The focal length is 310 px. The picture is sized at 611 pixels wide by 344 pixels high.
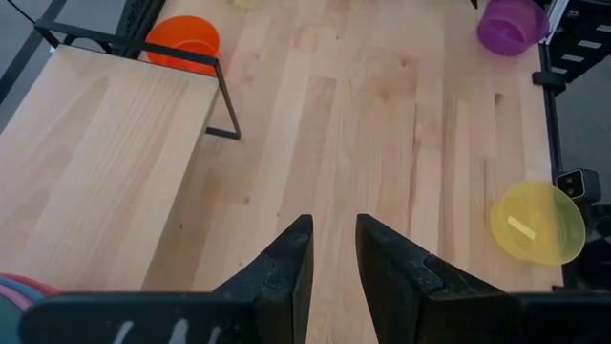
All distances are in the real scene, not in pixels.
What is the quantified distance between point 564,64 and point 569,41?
7.0cm

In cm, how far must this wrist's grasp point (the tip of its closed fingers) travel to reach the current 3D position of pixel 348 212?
35.2

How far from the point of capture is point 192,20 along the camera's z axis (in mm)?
520

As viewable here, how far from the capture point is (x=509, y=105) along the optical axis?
1.771 ft

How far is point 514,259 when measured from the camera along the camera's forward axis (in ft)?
1.46

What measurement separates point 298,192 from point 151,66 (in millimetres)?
250

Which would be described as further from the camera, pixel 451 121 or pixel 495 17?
pixel 495 17

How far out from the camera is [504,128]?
523mm

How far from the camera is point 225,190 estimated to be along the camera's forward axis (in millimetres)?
457

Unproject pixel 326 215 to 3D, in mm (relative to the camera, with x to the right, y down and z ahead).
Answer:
(26, 59, 452)

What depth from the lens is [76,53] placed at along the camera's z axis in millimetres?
354

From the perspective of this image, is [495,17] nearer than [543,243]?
No

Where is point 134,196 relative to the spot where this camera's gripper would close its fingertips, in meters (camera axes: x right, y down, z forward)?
(-0.181, 0.002, 0.191)

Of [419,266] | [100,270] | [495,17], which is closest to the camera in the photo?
[419,266]

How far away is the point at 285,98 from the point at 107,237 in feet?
1.10

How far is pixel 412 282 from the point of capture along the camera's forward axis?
62 millimetres

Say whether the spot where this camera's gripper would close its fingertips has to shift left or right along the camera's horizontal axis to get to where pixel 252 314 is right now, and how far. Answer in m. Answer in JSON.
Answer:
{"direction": "left", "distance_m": 0.016}

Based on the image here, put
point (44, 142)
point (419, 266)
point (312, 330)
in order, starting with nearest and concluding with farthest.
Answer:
point (419, 266) < point (44, 142) < point (312, 330)

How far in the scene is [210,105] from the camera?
34.5 cm

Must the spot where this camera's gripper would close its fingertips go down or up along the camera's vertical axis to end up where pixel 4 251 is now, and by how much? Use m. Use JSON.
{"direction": "down", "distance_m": 0.050}

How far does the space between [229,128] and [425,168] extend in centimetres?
31.8

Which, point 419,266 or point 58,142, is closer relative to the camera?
point 419,266

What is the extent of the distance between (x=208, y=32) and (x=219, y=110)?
14.3cm

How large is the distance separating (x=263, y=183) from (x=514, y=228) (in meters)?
0.38

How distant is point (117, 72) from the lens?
0.35 m

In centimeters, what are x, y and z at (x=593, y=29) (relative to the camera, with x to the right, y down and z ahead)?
(60.9, -31.1, 65.5)

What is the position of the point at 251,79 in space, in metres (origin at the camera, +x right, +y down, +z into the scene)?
(-0.097, -0.163, 0.530)
